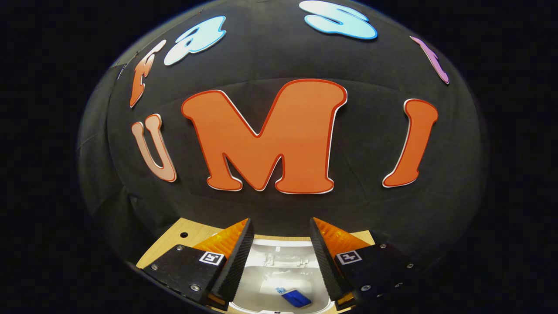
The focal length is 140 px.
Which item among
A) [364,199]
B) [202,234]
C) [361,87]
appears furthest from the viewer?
[202,234]

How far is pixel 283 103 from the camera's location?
23.1 centimetres

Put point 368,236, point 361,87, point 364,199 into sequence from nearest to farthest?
point 361,87
point 364,199
point 368,236

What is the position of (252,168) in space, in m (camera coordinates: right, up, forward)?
(-0.060, -0.018, 0.304)

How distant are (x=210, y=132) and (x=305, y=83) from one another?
0.224 metres

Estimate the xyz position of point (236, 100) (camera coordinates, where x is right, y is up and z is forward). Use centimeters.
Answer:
(-8.4, 13.3, 23.7)

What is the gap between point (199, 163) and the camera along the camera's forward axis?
12.87 inches

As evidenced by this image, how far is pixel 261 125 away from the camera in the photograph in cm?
25.6

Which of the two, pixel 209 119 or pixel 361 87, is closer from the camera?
pixel 361 87

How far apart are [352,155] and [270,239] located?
51.3cm

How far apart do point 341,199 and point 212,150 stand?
0.356 m

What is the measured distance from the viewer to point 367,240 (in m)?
0.434

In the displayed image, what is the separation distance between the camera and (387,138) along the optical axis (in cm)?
23.6

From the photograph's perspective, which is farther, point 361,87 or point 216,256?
point 361,87

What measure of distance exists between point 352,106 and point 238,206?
431 mm

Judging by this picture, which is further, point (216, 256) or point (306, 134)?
point (306, 134)

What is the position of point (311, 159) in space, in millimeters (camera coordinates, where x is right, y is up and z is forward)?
(65, 3, 277)

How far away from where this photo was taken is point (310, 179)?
0.303 meters

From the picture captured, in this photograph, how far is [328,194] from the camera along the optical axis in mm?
333

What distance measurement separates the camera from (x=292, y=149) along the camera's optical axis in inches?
10.66

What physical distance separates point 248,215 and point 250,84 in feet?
1.408

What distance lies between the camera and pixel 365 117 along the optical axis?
0.731ft
